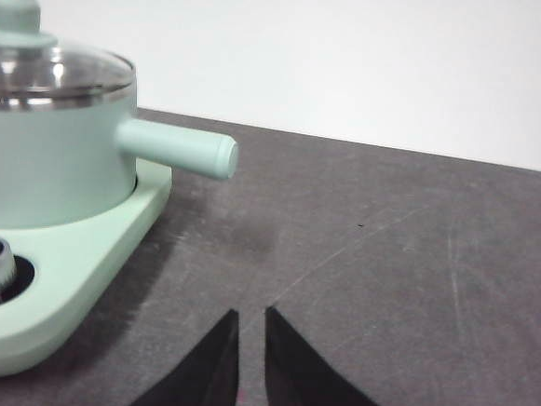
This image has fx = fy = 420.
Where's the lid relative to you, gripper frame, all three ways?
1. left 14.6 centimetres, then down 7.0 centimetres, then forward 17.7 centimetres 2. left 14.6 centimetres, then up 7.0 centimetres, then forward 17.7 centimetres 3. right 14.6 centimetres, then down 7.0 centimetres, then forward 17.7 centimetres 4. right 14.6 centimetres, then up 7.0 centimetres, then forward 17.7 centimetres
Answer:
2
